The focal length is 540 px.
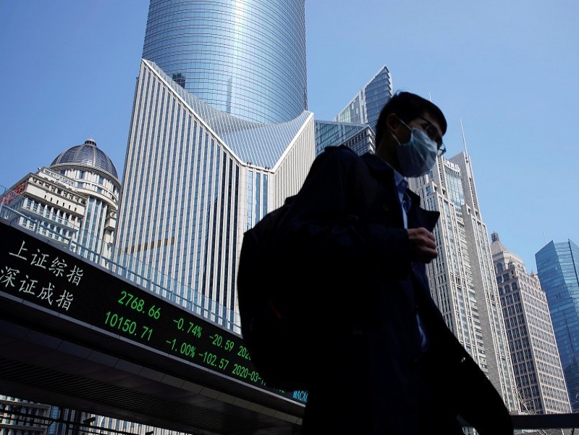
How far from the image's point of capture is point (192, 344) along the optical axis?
10499mm

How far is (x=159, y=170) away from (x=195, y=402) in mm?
65523

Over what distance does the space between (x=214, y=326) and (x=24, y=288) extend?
3.97m

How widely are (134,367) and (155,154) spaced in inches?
2730

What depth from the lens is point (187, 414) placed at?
13.9 meters

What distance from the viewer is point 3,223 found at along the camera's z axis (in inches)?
291

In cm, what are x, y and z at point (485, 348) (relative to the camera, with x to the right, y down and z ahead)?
(2799, 1867, 7630)

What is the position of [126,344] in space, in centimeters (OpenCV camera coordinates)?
(-284, 221, 942)

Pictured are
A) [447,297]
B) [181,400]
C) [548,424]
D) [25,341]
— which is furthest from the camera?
[447,297]

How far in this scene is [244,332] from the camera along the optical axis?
1.58 meters

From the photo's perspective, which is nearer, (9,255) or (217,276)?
(9,255)

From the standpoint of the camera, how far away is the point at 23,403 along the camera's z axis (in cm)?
6196

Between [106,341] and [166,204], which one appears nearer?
[106,341]

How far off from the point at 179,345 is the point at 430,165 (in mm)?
9028

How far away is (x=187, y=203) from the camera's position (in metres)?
70.8

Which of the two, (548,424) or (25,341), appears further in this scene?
(548,424)

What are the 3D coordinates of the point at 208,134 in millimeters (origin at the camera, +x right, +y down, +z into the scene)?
(-11047, -11362, 73847)

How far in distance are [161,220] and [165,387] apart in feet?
203

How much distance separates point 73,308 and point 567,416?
930 cm

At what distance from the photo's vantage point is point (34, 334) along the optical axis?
885 centimetres

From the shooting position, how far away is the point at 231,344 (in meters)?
11.2

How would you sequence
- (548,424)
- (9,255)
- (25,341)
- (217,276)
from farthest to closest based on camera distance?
(217,276) → (548,424) → (25,341) → (9,255)

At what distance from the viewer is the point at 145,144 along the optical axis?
256ft
